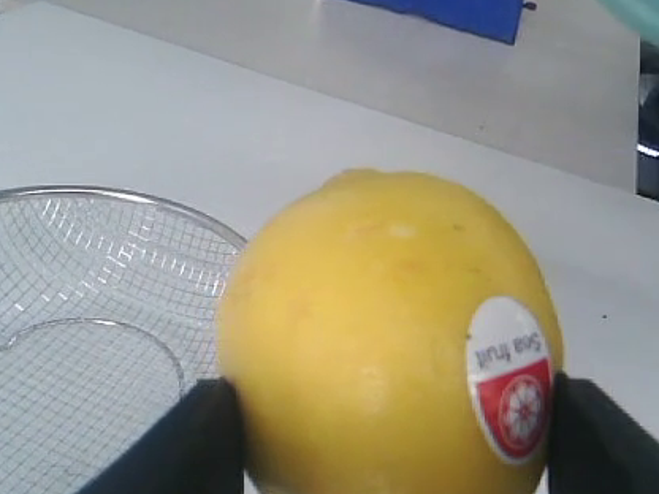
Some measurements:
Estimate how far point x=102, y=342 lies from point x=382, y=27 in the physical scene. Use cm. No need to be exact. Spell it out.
seventy-one centimetres

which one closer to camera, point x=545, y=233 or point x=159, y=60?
point x=545, y=233

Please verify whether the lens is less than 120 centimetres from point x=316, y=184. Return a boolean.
true

